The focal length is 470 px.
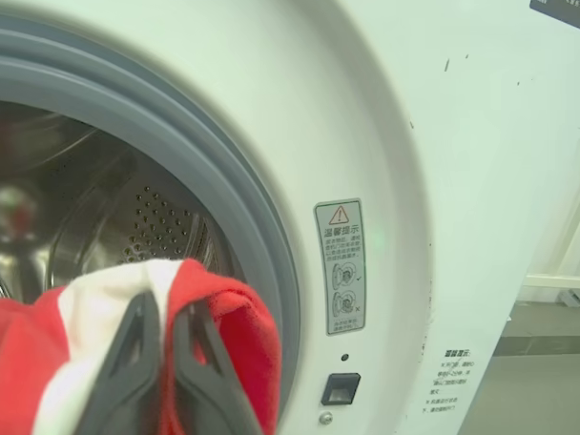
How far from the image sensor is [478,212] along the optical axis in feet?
0.926

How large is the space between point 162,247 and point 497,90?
410mm

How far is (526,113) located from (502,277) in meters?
0.095

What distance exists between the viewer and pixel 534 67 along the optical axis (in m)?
0.271

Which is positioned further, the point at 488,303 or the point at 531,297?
the point at 531,297

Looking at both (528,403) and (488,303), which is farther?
(528,403)

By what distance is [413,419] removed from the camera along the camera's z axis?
1.022ft

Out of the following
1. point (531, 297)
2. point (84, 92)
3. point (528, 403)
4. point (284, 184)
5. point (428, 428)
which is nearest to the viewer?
point (84, 92)

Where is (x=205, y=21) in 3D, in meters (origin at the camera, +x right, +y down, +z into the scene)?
(-0.035, -0.081, 0.196)

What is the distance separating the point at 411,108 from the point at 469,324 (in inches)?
5.69

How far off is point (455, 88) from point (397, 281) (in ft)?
0.351

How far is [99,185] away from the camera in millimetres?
516

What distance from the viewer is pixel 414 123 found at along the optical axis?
0.243 m

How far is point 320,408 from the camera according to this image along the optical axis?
298mm

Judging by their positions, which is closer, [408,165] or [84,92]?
[84,92]

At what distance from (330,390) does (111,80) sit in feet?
0.726

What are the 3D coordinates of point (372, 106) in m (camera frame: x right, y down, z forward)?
(0.037, -0.051, 0.240)

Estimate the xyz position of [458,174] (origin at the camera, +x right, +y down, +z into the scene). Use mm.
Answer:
(83, -21, 266)

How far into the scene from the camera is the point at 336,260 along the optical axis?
0.882ft

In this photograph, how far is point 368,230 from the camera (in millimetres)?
273

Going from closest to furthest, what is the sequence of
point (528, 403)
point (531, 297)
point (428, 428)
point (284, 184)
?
1. point (284, 184)
2. point (428, 428)
3. point (528, 403)
4. point (531, 297)

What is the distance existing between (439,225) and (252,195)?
10.4cm

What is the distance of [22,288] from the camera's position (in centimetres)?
51.1
